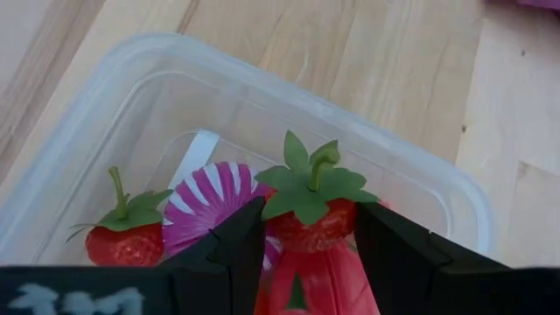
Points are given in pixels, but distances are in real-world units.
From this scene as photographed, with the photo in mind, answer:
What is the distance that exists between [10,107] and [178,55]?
0.087 meters

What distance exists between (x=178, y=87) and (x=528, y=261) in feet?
0.796

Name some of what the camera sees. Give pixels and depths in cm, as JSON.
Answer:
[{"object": "strawberry", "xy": [311, 210], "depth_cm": 9.4}, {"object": "tupperware", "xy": [115, 114], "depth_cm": 15.1}]

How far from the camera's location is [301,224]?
9.2cm

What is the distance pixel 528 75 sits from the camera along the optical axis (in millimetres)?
208

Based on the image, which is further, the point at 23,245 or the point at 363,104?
the point at 363,104

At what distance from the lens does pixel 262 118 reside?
0.542 feet

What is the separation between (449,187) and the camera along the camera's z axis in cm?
18.0

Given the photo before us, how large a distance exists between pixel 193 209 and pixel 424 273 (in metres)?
0.088

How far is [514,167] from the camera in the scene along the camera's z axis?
7.54 inches

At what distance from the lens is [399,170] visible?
17.5 centimetres

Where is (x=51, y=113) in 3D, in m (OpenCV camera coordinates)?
(-0.119, -0.024, 0.145)

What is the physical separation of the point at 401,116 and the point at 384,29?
0.063 m

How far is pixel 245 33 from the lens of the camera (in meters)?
0.173

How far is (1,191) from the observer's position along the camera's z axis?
135 mm

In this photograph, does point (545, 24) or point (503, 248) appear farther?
point (545, 24)

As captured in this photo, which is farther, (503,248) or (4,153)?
(503,248)

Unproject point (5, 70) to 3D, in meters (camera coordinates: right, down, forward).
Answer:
(-0.142, -0.046, 0.145)
